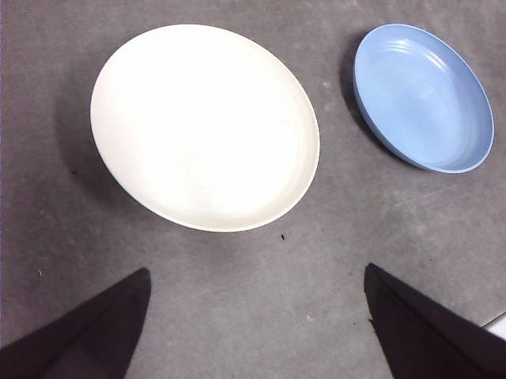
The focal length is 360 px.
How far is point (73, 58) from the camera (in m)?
0.321
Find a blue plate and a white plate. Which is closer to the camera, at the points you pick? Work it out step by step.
Blue plate: at (423, 96), depth ≈ 45.8 cm
White plate: at (204, 126), depth ≈ 33.9 cm
Comparison: 33.9 < 45.8
Closer to the camera: white plate
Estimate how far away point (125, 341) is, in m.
0.104
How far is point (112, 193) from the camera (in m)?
0.294
